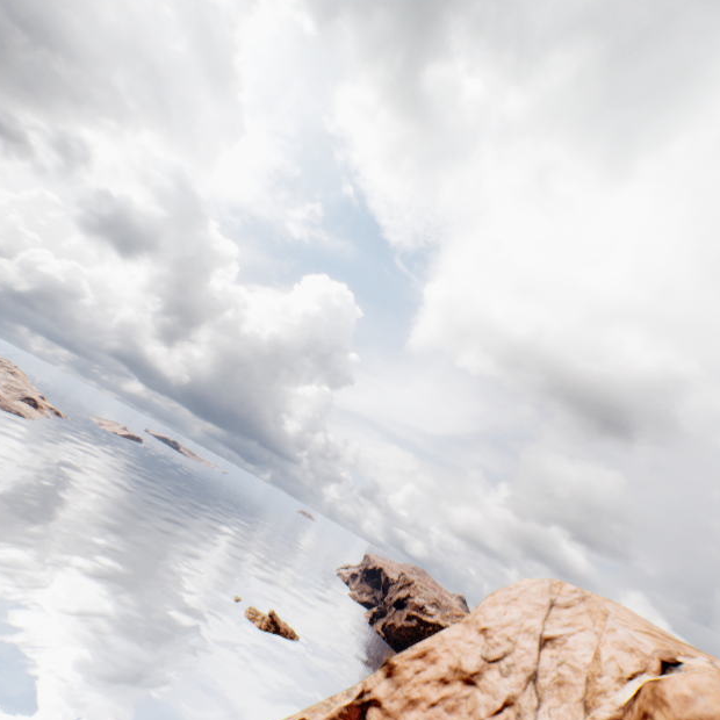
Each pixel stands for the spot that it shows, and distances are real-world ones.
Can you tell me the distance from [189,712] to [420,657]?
78.9 ft

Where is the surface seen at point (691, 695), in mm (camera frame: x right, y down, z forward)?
(8374, 8464, 9529)

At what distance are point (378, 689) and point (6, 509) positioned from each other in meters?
57.7

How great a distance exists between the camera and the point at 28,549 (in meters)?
48.1

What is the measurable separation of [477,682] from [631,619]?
1585 cm

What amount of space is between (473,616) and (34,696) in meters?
41.8

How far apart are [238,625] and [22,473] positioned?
168ft

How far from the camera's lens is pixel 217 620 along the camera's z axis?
57117mm

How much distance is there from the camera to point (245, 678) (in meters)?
46.6

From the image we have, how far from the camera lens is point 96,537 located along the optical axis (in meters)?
62.3

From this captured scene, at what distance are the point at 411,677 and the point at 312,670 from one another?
84.2ft

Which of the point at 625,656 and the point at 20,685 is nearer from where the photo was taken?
the point at 625,656

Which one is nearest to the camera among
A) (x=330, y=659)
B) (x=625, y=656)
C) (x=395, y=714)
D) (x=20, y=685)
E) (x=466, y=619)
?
(x=625, y=656)

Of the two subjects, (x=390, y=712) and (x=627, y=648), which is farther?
(x=390, y=712)

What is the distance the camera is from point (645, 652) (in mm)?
26949

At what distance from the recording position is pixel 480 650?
39.7 m

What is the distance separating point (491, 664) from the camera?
37465mm

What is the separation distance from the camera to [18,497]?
199ft

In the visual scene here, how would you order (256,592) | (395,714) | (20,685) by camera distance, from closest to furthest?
(20,685)
(395,714)
(256,592)

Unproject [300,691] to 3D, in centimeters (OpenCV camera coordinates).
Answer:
(-809, 4471, 5067)

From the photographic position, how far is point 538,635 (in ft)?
121

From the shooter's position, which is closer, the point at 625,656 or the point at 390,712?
the point at 625,656

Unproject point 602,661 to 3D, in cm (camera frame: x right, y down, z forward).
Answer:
(1849, 2303, 2877)
